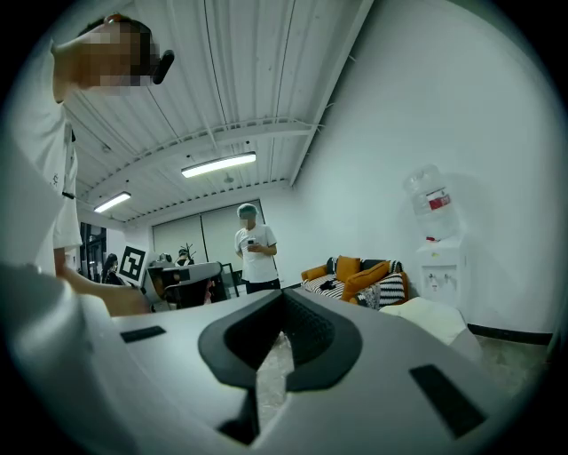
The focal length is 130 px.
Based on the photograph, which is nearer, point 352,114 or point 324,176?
point 352,114

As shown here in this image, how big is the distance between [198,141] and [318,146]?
1893mm

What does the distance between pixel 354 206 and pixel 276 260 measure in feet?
7.634

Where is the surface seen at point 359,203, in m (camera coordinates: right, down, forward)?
(0.922, -0.273, 1.520)

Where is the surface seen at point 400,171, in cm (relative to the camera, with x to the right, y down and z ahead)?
(99.4, -46.6, 89.2)

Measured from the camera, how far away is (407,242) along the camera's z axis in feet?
3.200

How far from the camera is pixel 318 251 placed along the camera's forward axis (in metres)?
3.116

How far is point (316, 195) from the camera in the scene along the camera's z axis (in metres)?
2.609

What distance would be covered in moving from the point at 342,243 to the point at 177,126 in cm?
298.6

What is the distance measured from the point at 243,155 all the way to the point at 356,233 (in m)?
1.955

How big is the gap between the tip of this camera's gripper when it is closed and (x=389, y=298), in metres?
1.314

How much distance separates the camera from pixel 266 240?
4.676 ft

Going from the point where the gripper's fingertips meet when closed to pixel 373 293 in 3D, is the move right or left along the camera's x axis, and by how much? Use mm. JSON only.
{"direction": "right", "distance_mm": 728}

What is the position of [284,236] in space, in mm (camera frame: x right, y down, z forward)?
(-31, 304, 3421)

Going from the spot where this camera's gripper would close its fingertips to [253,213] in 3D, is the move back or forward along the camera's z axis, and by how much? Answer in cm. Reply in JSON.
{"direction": "forward", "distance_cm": 127.3}

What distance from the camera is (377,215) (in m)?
1.291

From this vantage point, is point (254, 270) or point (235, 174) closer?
point (254, 270)

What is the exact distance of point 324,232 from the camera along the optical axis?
2637 millimetres

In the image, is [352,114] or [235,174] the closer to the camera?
[352,114]

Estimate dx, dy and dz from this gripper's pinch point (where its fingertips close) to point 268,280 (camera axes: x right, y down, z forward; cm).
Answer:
(-17.2, 52.4, 121.6)

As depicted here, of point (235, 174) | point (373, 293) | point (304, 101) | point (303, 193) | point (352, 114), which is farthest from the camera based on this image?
point (303, 193)

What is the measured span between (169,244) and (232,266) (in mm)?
2043

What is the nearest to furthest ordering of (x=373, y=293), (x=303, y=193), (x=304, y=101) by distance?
(x=373, y=293) → (x=304, y=101) → (x=303, y=193)

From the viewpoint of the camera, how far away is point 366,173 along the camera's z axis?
1301mm

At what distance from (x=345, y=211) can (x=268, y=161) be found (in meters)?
1.900

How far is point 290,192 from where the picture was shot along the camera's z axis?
144.70 inches

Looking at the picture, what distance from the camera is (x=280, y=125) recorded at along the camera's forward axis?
1725mm
